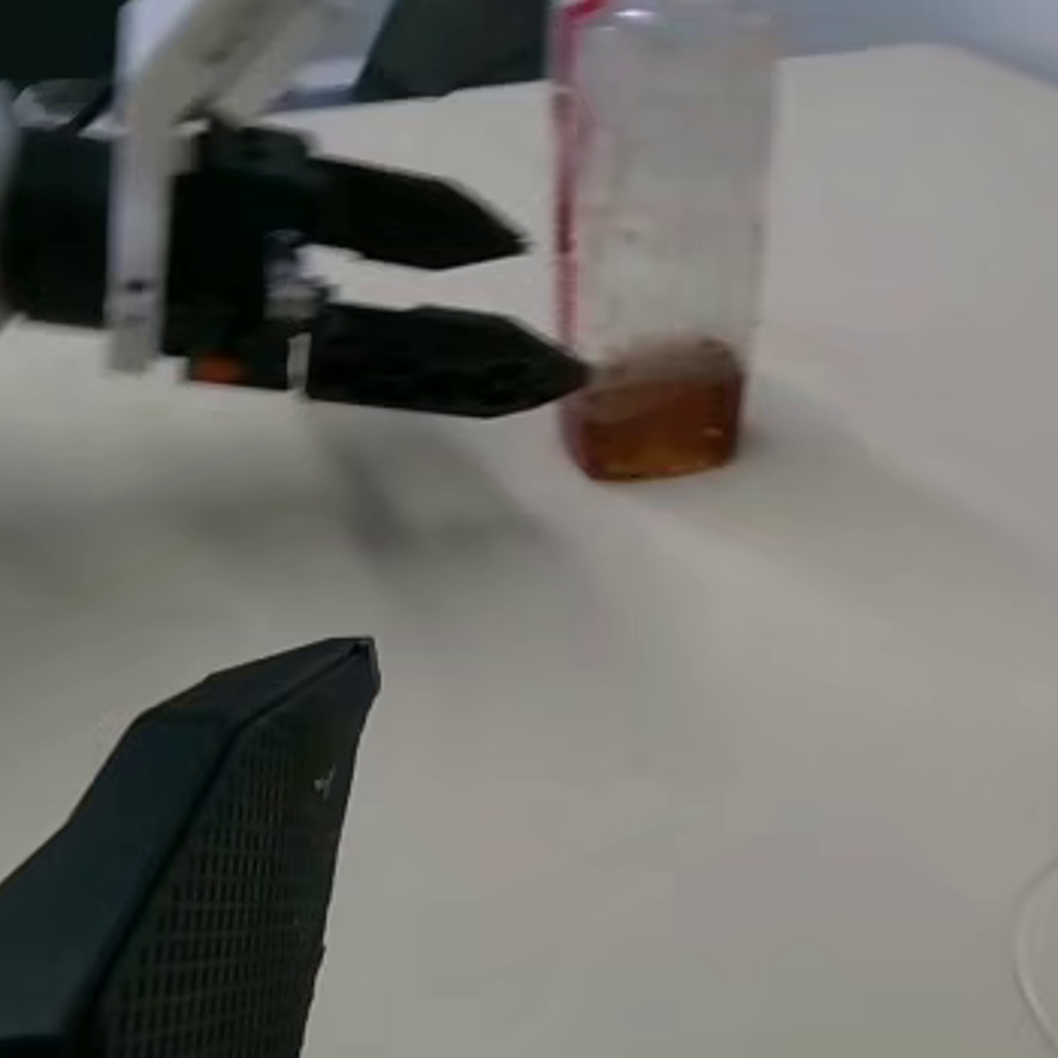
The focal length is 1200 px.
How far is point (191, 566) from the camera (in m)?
0.33
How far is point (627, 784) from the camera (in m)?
0.28
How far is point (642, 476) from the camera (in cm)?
38.5
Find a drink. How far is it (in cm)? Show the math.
Position in the image: (657, 412)
Edge pixels: (567, 431), (742, 396)
Size in pixels = sqrt((742 - 567)^2 + (431 - 396)^2) = 178 px
Physical size: about 5.6 cm
Distance = focal length * physical size / size in pixels = 1200 * 5.6 / 178 = 37.8 cm
